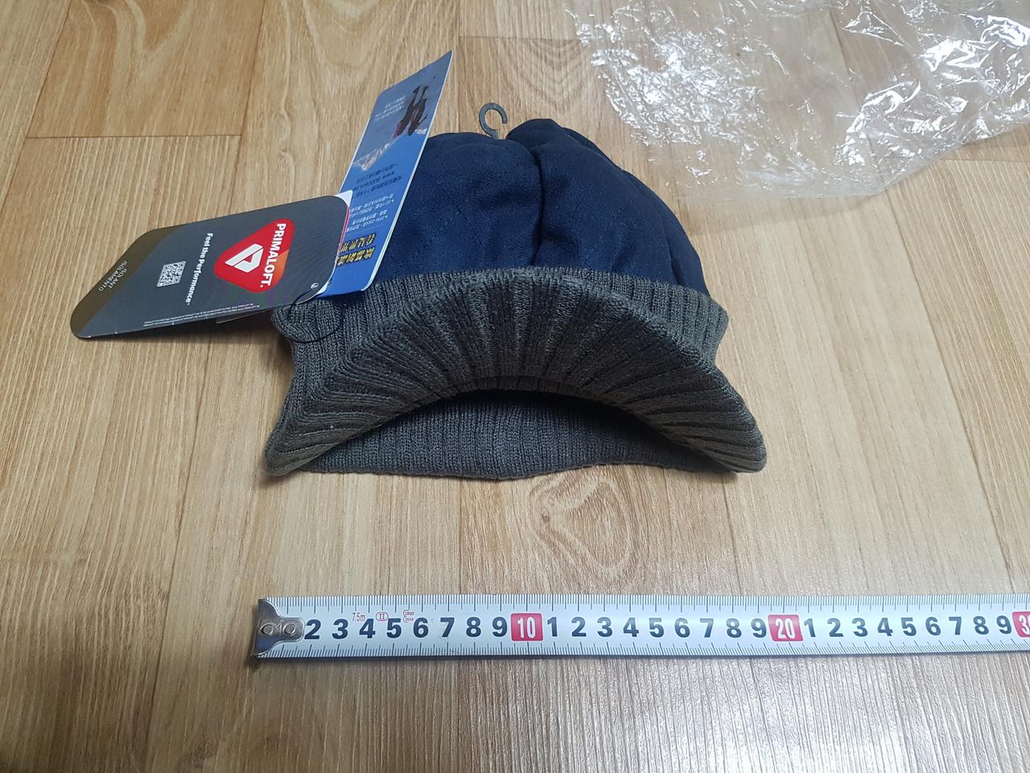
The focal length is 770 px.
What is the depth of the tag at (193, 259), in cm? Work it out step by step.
Opposite edges: (80, 299), (338, 248)
Physical span: about 11.2 cm
Apparent span = sqrt((338 - 80)^2 + (299 - 248)^2) = 263 px
Depth = focal length * physical span / apparent span = 770 * 11.2 / 263 = 32.8 cm
